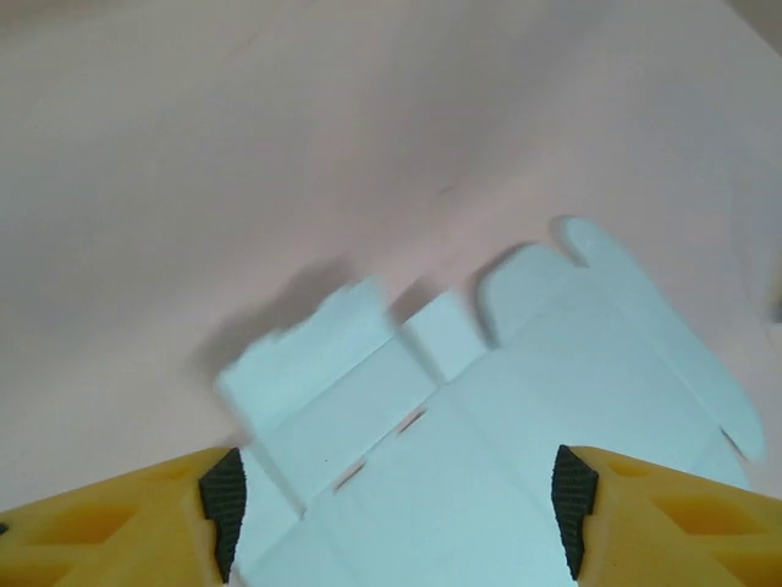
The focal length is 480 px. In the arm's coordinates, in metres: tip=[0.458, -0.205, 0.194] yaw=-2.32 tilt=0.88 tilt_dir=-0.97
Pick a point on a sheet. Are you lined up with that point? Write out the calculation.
Sheet: at (513, 428)
Spot straight below the gripper: (317, 488)
Gap right in the picture ≈ 0.114 m
Gap up in the picture ≈ 0.033 m
Picture right, in the arm's axes = (cos(yaw), sin(yaw)) = (cos(-2.32), sin(-2.32)) = (-0.681, -0.732)
Picture up, in the arm's axes = (-sin(yaw), cos(yaw)) = (0.732, -0.681)
Move = gap right × picture right + gap up × picture up = 0.114 × (-0.681, -0.732) + 0.033 × (0.732, -0.681) = (-0.053, -0.106) m
Goal = tip + move = (0.458, -0.205) + (-0.053, -0.106) = (0.405, -0.311) m
Distance to move = √((-0.053)² + (-0.106)²) = 0.119 m
Lined up (within 0.02 m)? 0.119 ≥ 0.02, so no
